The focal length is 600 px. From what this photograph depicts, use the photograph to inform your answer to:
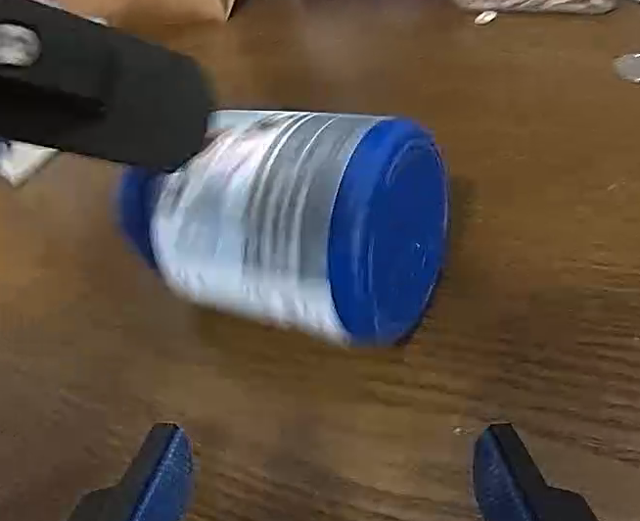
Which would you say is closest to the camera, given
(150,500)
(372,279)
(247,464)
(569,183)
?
(150,500)

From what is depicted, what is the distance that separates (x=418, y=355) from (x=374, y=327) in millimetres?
33

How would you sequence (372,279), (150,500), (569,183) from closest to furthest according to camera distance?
1. (150,500)
2. (372,279)
3. (569,183)

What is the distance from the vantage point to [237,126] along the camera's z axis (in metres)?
0.159

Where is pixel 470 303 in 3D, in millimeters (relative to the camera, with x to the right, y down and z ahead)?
(45, 13, 178)

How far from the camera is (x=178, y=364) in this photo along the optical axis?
195mm

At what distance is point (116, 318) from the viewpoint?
0.219 m

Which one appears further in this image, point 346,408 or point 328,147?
point 346,408

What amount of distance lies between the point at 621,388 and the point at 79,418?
17.1 cm

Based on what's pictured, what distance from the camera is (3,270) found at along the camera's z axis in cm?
26.9

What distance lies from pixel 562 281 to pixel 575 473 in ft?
0.204

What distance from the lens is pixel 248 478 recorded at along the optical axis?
159mm

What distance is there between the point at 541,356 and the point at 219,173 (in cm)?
10.0

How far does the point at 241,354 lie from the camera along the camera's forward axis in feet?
0.625

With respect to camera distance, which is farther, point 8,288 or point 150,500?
point 8,288

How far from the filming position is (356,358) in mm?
176

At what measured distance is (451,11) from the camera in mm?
317

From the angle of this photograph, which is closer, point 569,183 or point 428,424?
point 428,424

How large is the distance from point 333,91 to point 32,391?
19.2 cm

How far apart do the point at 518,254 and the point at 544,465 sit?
7.2 cm

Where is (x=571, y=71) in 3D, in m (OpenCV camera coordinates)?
(0.112, -0.085, 0.245)

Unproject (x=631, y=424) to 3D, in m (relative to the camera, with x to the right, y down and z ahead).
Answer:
(0.080, 0.042, 0.136)

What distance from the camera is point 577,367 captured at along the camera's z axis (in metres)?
0.152
